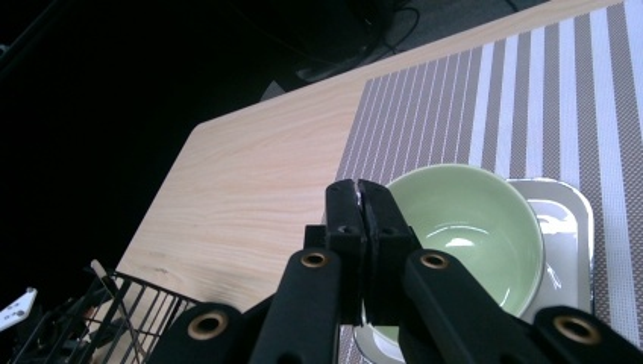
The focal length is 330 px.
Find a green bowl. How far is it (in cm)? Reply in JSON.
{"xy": [469, 216], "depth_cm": 23.8}
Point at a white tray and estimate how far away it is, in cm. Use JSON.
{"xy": [558, 202], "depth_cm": 23.0}
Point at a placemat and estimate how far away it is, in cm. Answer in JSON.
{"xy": [520, 108], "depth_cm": 29.1}
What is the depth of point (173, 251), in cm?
53.8
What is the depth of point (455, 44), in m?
0.383
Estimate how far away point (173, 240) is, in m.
0.556
